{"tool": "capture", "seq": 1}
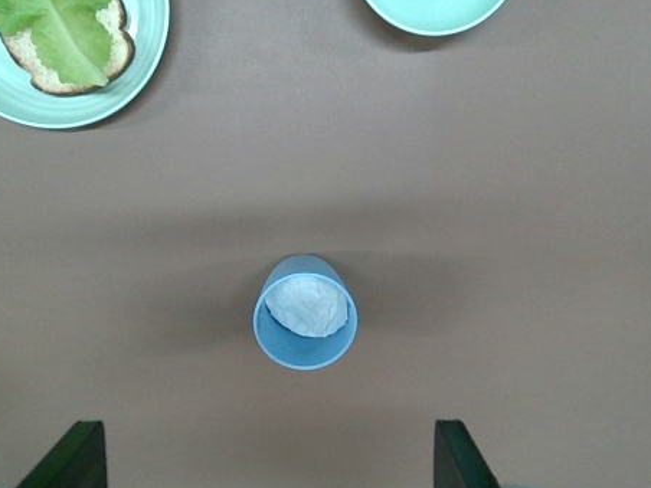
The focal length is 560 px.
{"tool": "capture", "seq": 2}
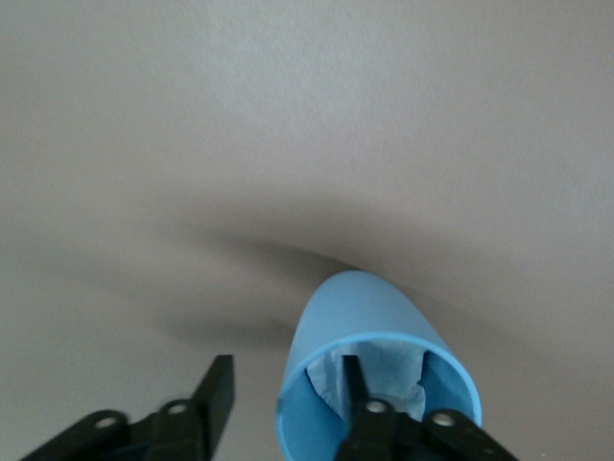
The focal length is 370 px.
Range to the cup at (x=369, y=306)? 0.164 m
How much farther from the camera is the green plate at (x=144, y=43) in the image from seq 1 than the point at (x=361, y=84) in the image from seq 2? 0.252 m
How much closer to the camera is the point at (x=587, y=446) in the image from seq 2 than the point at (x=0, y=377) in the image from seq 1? 0.267 m
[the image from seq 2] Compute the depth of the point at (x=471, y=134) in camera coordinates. 0.216 m
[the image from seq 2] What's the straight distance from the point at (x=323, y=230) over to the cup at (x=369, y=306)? 0.079 m
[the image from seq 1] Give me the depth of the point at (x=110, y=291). 0.520 m
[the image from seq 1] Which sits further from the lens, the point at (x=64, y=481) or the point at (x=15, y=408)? the point at (x=15, y=408)
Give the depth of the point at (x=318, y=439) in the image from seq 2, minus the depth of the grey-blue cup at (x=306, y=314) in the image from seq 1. -0.314 m
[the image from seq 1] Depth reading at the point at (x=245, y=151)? 0.499 m
